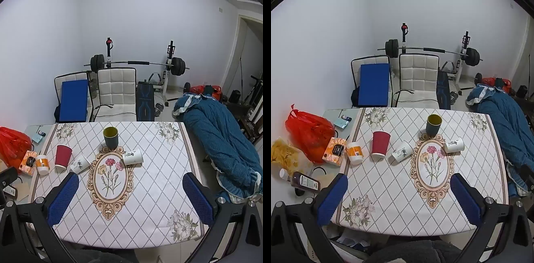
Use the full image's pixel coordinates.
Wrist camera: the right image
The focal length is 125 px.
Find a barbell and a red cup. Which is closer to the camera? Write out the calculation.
Barbell: pixel (430, 50), depth ≈ 150.5 cm
Red cup: pixel (380, 145), depth ≈ 55.8 cm
Compare the depths: 55.8 < 150.5
Closer: red cup
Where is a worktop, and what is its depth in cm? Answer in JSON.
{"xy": [389, 202], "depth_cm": 48.0}
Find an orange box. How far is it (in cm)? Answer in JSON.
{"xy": [334, 151], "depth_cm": 56.3}
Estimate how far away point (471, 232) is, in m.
0.841
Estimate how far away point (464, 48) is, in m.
1.385
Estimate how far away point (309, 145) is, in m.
0.515
